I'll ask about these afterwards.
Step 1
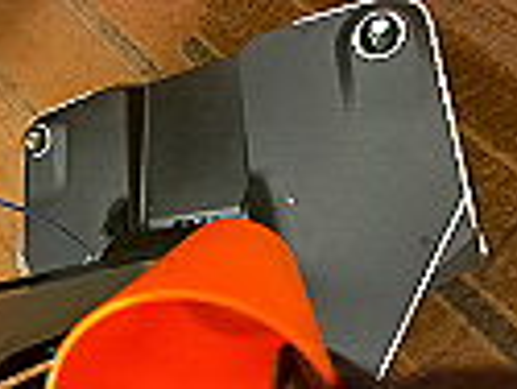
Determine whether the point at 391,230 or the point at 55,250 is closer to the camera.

point at 391,230

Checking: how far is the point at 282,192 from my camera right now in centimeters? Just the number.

44.8

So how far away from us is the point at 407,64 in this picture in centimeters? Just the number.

41.6

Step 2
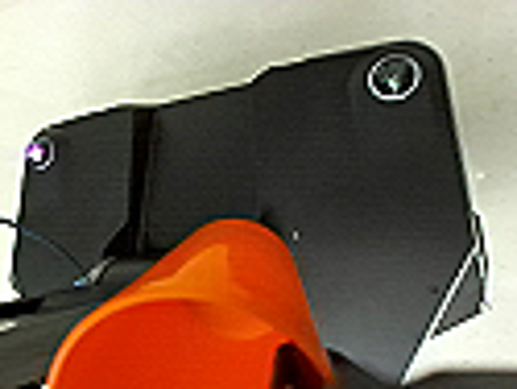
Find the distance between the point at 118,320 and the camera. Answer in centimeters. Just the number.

13.4

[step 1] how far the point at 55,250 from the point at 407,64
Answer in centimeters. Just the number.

56.4

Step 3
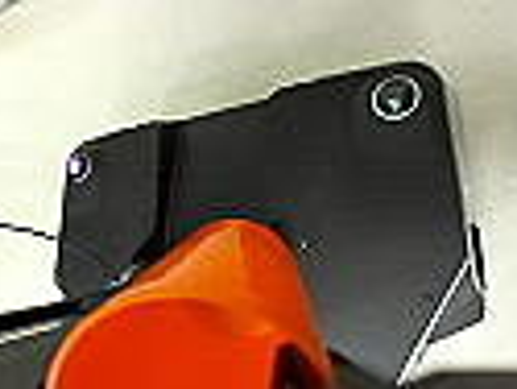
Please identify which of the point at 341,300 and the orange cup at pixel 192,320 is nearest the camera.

orange cup at pixel 192,320

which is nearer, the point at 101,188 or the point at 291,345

point at 291,345

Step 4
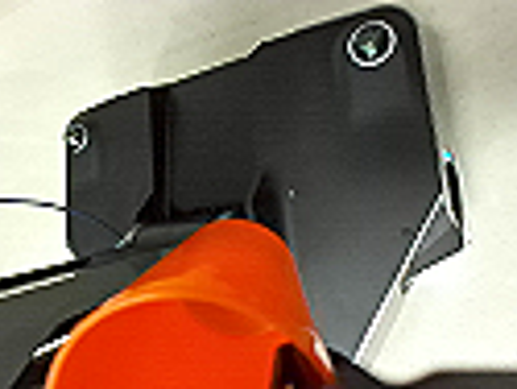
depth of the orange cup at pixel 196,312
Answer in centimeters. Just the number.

15.1

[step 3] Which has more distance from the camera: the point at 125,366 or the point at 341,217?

point at 341,217

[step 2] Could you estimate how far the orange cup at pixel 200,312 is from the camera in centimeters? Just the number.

17.2

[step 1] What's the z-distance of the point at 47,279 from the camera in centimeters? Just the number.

26.2

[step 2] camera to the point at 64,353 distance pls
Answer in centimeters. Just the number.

11.7

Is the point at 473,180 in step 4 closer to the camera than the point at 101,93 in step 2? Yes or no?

yes

